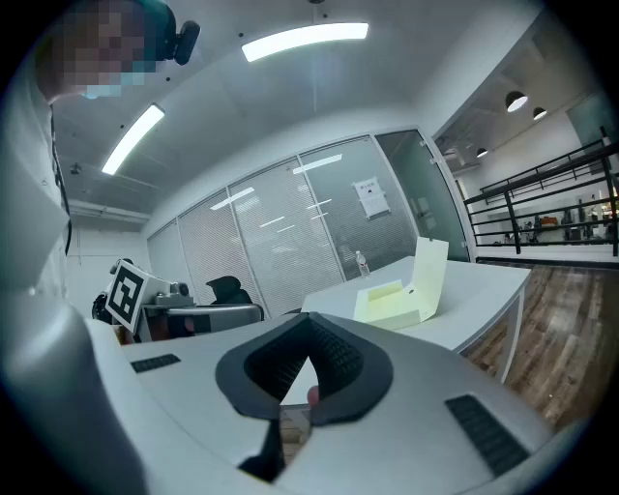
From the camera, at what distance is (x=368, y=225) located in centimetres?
167.4

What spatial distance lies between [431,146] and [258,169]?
8.458 ft

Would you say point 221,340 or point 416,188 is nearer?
point 221,340

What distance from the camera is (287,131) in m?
1.78

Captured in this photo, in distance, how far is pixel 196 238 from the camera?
5.977ft

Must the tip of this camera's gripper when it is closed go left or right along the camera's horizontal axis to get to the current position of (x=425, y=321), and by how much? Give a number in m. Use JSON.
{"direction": "right", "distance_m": 0.384}

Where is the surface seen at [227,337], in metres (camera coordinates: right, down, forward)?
(-0.044, 0.050, 0.065)

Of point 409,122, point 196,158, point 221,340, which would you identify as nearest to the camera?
point 221,340

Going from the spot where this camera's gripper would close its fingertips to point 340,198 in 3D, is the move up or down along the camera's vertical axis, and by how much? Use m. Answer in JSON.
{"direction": "up", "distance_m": 0.600}

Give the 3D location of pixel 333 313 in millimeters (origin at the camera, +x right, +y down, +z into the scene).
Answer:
(116, 361, 713)

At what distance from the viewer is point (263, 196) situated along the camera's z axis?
1773 millimetres

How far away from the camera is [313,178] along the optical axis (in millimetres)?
1733

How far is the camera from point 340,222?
5.570 feet

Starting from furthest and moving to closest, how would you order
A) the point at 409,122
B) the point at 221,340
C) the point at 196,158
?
the point at 196,158
the point at 409,122
the point at 221,340

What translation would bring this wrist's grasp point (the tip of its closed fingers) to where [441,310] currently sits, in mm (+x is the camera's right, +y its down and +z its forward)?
(455, 176, 271)

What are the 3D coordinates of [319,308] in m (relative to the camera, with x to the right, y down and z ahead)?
(0.054, 0.391, 0.839)

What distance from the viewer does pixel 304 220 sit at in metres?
1.73

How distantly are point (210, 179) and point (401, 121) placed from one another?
3.07 metres

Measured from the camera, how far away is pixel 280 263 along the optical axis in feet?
5.68

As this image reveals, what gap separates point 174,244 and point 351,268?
2683 millimetres

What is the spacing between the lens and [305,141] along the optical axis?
5.765 ft

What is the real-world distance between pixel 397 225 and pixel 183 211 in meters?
3.08

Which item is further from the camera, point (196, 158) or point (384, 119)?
point (196, 158)

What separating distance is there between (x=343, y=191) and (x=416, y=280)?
1.38 meters

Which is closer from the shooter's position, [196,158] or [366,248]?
[366,248]

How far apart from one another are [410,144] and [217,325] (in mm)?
2815

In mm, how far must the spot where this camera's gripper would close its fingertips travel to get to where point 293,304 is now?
1746
